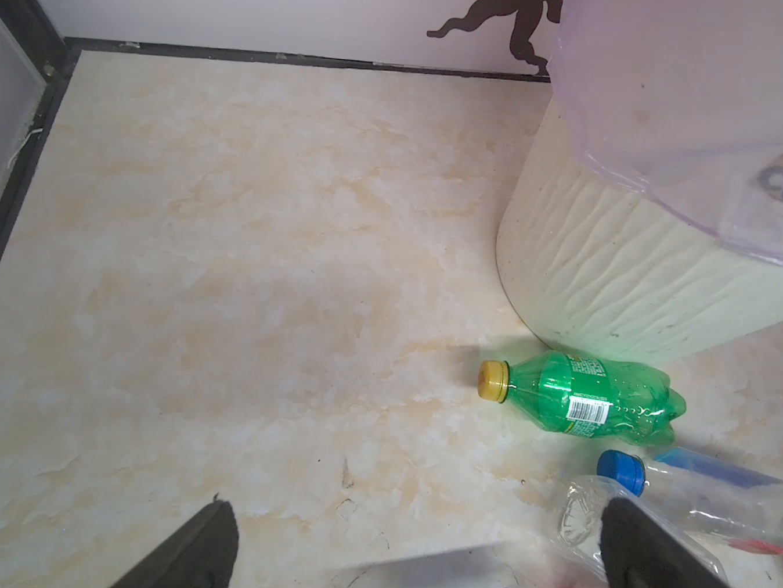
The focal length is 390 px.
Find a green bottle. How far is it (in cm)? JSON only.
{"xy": [584, 395], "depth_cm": 29.2}
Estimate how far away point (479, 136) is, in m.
0.48
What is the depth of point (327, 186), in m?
0.42
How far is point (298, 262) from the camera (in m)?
0.37
